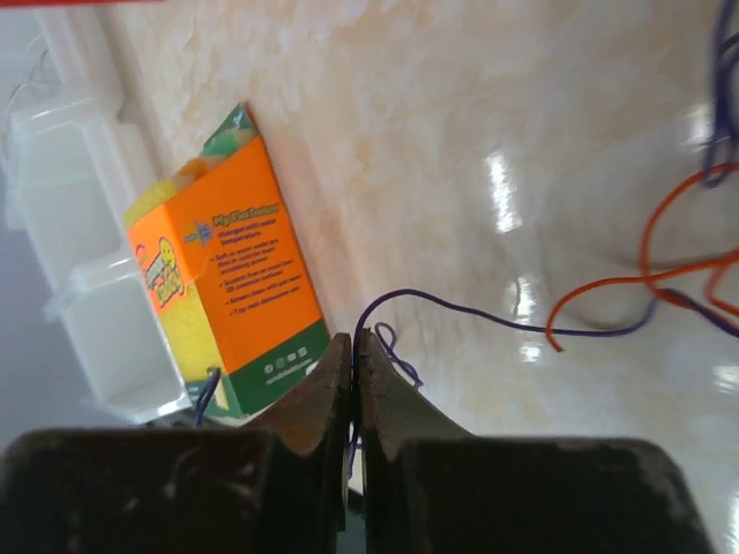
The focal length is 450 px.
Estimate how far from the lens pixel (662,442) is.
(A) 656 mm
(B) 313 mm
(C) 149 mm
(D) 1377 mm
(C)
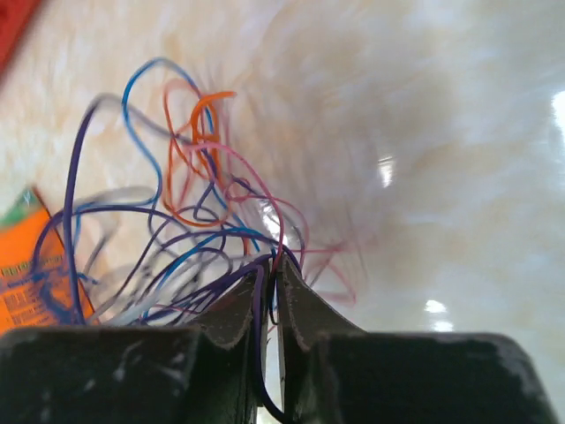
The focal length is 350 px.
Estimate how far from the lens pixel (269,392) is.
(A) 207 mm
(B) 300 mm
(A)
